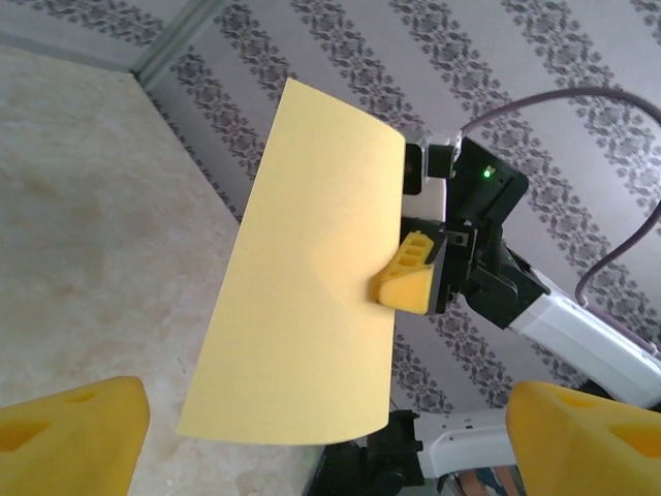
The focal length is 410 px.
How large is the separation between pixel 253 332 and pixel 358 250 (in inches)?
3.02

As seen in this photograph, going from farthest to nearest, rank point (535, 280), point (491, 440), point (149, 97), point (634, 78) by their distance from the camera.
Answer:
point (149, 97) > point (634, 78) > point (491, 440) > point (535, 280)

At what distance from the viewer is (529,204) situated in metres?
0.713

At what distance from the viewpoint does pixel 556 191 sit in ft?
2.287

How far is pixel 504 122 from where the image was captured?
69.3 centimetres

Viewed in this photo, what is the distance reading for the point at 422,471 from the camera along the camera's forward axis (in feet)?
1.602

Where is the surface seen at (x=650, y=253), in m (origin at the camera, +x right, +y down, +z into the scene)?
(0.558, 0.004, 0.687)

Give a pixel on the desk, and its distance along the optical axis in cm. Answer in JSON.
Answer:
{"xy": [94, 206], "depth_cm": 50.6}

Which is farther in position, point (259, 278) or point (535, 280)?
point (535, 280)

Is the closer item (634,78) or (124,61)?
(634,78)

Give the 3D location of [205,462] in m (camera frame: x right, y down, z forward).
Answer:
(-0.126, 0.224, 0.428)

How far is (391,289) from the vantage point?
9.58 inches

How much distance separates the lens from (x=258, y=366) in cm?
20.6

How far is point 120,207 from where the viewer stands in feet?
1.776

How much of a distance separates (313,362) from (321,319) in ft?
0.077

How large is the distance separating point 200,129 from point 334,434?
75.7 cm

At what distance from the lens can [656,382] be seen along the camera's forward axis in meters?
0.396

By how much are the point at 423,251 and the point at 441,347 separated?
0.608 meters
